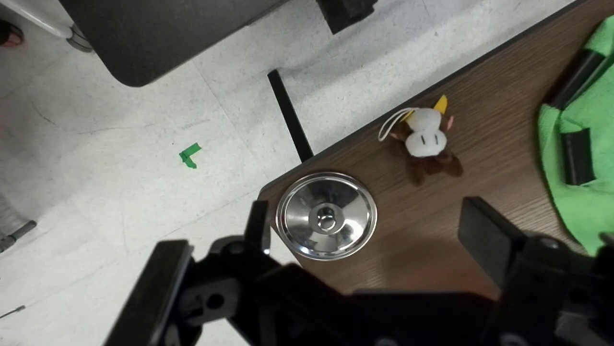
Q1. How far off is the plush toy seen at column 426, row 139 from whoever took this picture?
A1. 273 millimeters

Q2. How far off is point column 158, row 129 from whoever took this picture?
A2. 1080 millimeters

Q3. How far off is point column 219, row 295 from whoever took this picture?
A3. 101 millimeters

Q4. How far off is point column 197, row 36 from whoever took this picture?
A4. 248 millimeters

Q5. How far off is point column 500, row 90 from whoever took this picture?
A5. 291 millimeters

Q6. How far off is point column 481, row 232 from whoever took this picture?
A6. 136 millimeters

